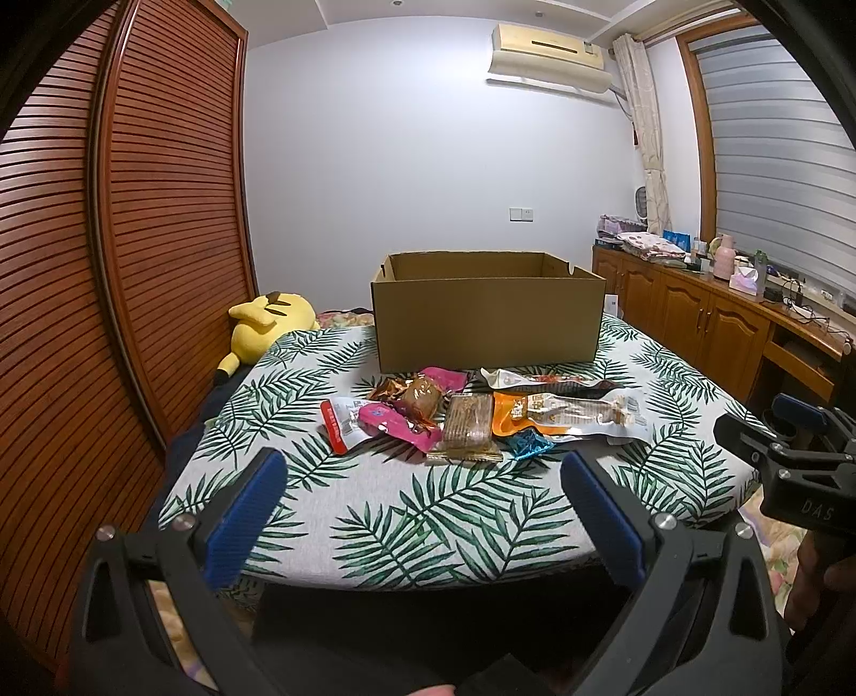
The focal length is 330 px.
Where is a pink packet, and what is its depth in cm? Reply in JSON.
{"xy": [379, 414], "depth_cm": 30.7}
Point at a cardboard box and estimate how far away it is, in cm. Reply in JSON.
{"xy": [456, 310], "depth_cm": 39.9}
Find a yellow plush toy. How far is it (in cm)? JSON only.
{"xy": [272, 315], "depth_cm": 101.5}
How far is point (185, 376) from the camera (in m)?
0.724
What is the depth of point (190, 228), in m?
0.735
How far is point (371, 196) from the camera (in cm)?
194.6
